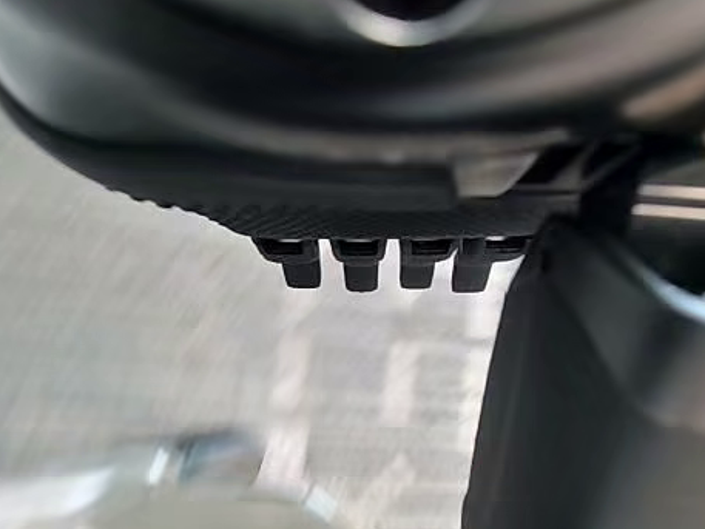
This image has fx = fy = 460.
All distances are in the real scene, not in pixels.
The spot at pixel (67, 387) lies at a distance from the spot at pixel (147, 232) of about 20.0 cm.
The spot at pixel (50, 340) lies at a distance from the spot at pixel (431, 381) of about 45.0 cm.
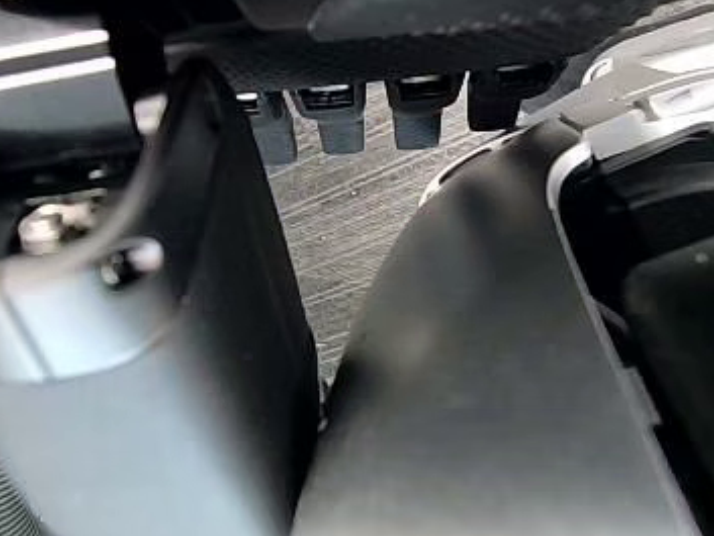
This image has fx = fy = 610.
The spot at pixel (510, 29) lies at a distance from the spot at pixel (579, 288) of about 3.9 cm.
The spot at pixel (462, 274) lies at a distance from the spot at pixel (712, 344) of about 3.3 cm.
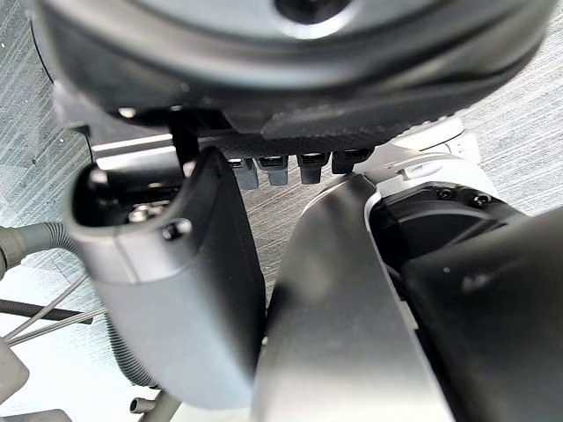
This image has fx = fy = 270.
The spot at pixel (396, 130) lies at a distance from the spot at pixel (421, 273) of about 4.5 cm.
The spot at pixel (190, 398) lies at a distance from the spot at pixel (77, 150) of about 109.2 cm.
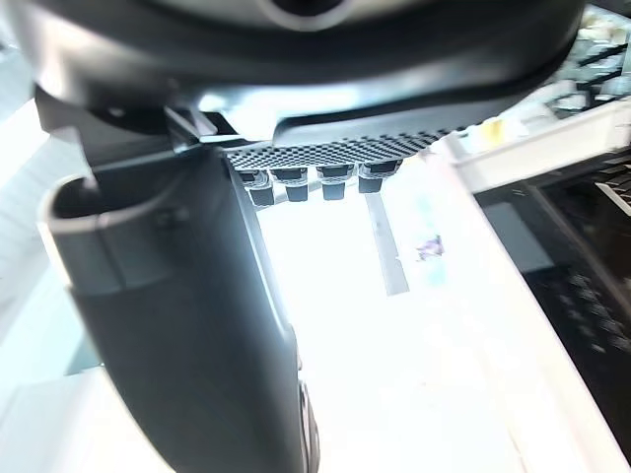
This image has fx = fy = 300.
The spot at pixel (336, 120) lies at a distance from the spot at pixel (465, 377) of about 104.0 cm.
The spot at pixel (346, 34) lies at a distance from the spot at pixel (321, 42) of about 0.3 cm.
